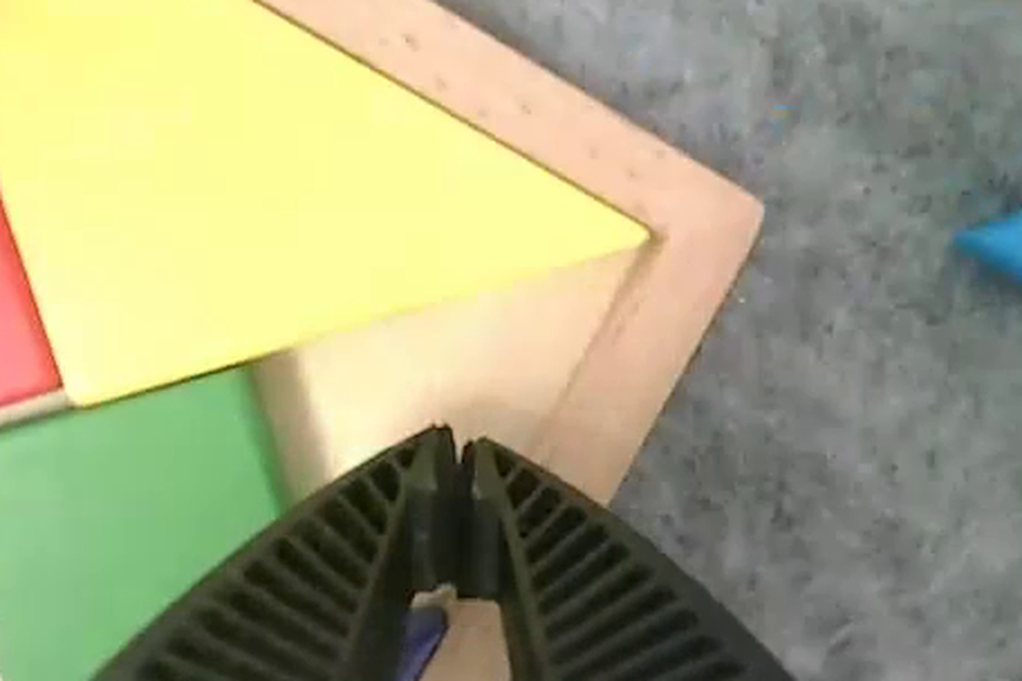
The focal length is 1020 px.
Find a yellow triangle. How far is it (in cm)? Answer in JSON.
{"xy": [227, 191], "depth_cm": 11.9}
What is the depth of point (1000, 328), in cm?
14.2
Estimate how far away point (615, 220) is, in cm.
12.4
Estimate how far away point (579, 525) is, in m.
0.107
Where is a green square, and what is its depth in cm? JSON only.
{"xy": [93, 514], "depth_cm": 12.0}
